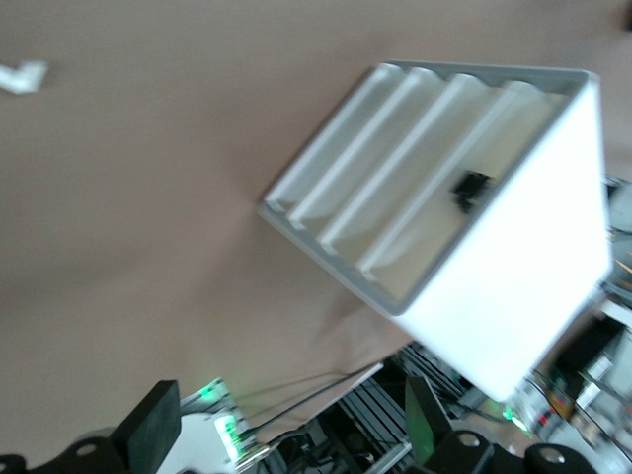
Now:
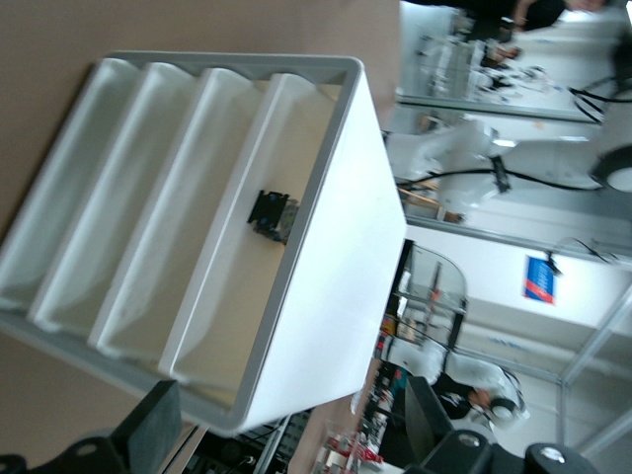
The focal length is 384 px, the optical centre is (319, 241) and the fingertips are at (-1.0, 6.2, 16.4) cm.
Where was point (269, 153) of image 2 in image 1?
[483, 142]
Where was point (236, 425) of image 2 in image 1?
[398, 313]
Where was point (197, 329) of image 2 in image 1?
[389, 251]
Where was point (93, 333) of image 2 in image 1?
[319, 234]
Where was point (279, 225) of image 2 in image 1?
[473, 198]
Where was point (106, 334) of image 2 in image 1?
[328, 238]
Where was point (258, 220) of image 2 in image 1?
[457, 192]
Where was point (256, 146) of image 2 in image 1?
[473, 135]
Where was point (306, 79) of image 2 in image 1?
[536, 87]
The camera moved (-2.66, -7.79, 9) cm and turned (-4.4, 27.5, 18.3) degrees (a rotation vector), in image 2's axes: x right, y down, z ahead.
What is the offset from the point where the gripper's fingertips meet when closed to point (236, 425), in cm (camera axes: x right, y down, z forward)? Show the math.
In image 1: (398, 313)
Lens distortion: small
Corrected for the turn = (398, 313) rotated by (4.4, -27.5, -18.3) degrees = (227, 285)
Parallax in y = 285 - 425 = -140 px
Pixels from centre = 285 - 241 = 44 px
Depth = (focal length × move down - pixels from centre × move ahead) / parallax = (384 × (-7.79) - 44 × 9) / (-140) = (-2991.36 - 396) / (-140) = -3387.36 / (-140) = 24.2 cm
Right of the camera = (x - centre x) × depth / focal length = (236 - 319) × 24.2 / 384 = -5.2 cm
Down from the camera = (y - centre y) × depth / focal length = (425 - 241) × 24.2 / 384 = 11.6 cm
Offset = (right, down, depth) - fingertips = (-5.2, 11.6, 24.2) - (-1.0, 6.2, 16.4) = (-4.2, 5.4, 7.8) cm
Between the fingers? no
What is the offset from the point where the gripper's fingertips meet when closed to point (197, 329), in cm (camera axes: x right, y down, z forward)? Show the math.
In image 1: (389, 251)
Lens distortion: small
Corrected for the turn = (389, 251) rotated by (4.4, -27.5, -18.3) degrees = (198, 228)
Parallax in y = 228 - 329 = -101 px
Pixels from centre = 228 - 241 = -13 px
Depth = (focal length × move down - pixels from centre × move ahead) / parallax = (384 × (-7.79) - (-13) × 9) / (-101) = (-2991.36 - (-117)) / (-101) = -2874.36 / (-101) = 28.5 cm
Right of the camera = (x - centre x) × depth / focal length = (197 - 319) × 28.5 / 384 = -9.1 cm
Down from the camera = (y - centre y) × depth / focal length = (329 - 241) × 28.5 / 384 = 6.5 cm
Offset = (right, down, depth) - fingertips = (-9.1, 6.5, 28.5) - (-1.0, 6.2, 16.4) = (-8.1, 0.3, 12.1) cm
Between the fingers? no
